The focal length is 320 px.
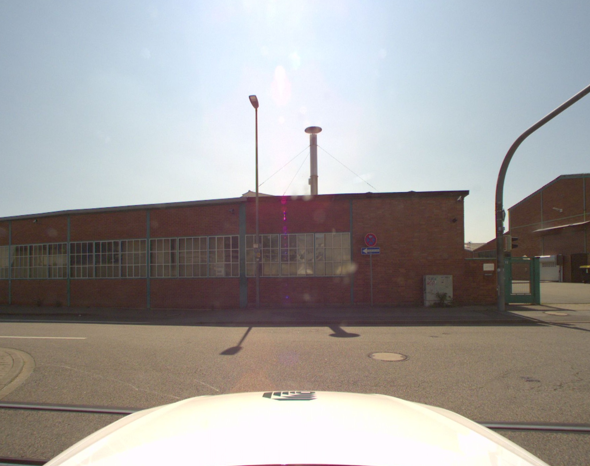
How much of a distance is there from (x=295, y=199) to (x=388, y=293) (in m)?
6.03

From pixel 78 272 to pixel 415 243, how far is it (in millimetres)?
18182

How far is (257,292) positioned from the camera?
14.6 m

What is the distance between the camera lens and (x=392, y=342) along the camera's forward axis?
292 inches

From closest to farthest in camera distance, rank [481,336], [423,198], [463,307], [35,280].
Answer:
[481,336], [463,307], [423,198], [35,280]

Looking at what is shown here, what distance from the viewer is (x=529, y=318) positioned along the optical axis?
11.1 metres

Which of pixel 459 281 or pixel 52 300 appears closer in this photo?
pixel 459 281

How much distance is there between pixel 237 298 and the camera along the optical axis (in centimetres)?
1500

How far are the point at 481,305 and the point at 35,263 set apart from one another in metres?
24.5

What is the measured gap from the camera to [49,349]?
263 inches

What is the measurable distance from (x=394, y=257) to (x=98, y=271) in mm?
15680

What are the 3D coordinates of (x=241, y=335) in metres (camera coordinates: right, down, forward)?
(-1.49, 2.81, 8.67)

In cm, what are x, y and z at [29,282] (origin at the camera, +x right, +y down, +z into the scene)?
(-1545, 282, 1799)

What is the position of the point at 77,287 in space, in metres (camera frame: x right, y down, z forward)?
(-11.77, 2.90, 16.85)

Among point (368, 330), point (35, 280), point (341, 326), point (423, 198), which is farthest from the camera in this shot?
point (35, 280)

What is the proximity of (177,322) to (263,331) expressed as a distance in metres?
4.00

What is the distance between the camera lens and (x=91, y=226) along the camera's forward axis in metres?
17.1

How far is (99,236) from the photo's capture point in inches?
664

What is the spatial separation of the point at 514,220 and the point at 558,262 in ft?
24.1

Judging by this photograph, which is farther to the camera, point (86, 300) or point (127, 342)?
point (86, 300)

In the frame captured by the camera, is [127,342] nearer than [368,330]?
Yes

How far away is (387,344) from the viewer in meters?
7.16

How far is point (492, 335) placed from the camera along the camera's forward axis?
8.25 metres
